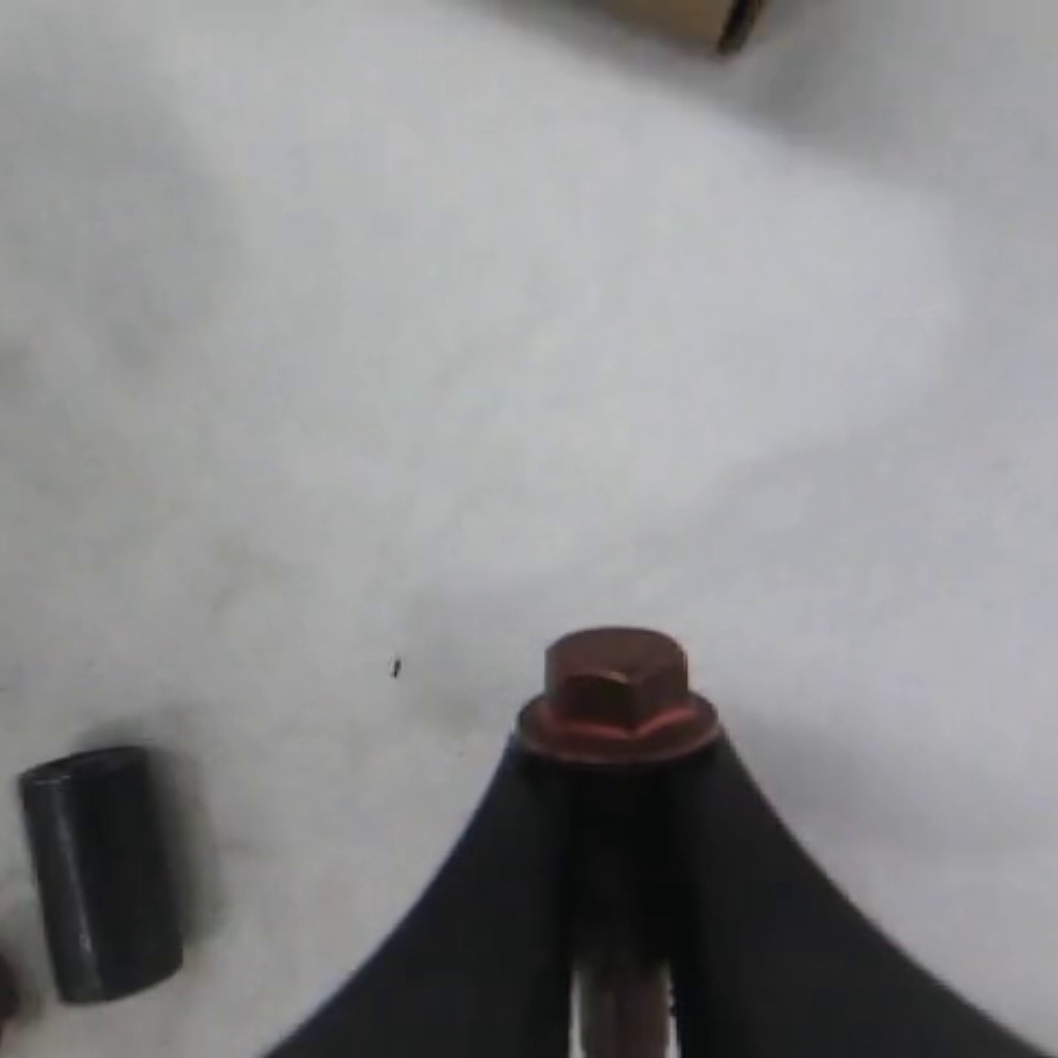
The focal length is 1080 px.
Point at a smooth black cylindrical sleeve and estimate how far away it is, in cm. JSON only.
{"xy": [87, 803], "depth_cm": 14.3}
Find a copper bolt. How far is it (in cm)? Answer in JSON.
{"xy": [616, 704], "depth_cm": 9.9}
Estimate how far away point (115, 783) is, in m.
0.14
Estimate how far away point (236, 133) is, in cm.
14.3
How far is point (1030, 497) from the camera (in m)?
0.15
